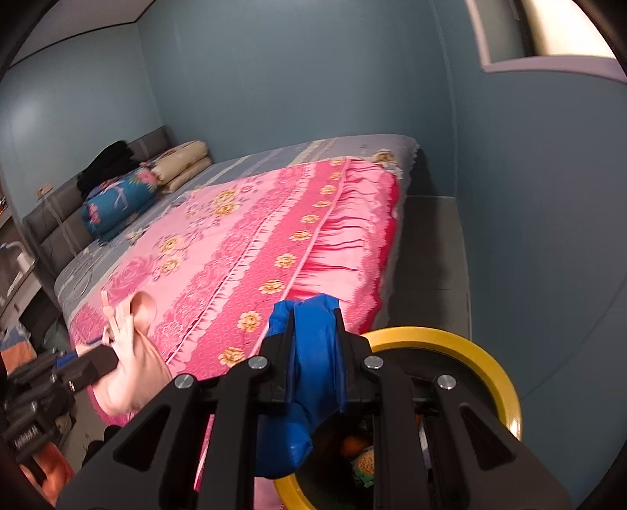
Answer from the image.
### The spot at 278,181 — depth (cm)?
approximately 95.3 cm

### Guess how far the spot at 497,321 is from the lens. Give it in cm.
approximately 49.1 cm

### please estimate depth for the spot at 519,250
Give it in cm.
approximately 39.6 cm

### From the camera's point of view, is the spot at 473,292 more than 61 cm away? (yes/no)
yes

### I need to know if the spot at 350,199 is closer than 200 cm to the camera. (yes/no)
yes

